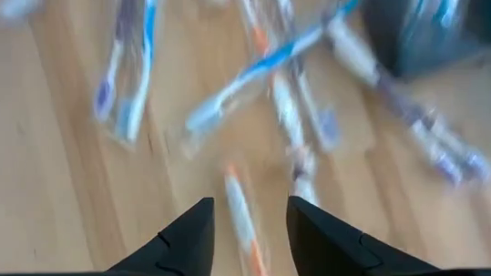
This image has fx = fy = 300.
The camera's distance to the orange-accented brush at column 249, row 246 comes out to 23 cm.
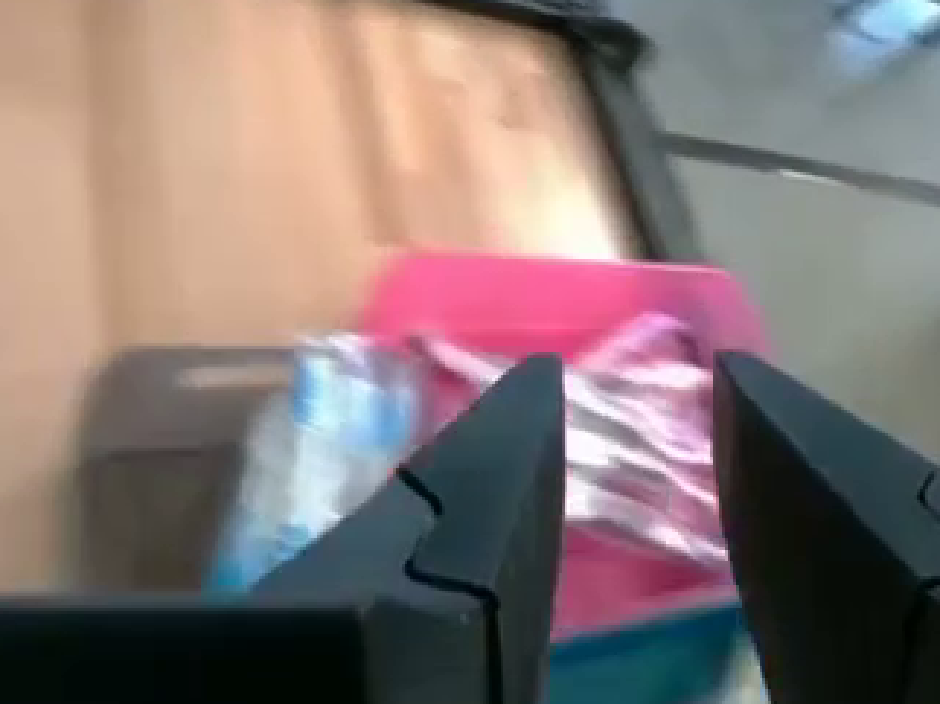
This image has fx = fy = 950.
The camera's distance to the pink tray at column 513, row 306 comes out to 52 cm.
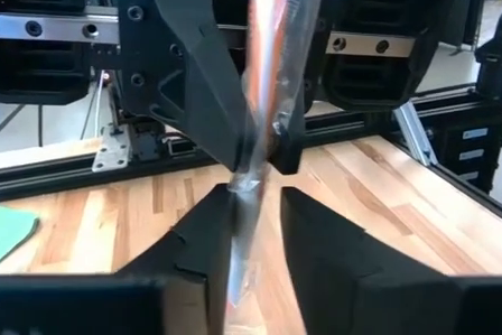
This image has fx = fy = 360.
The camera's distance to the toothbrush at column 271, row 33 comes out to 9 cm.
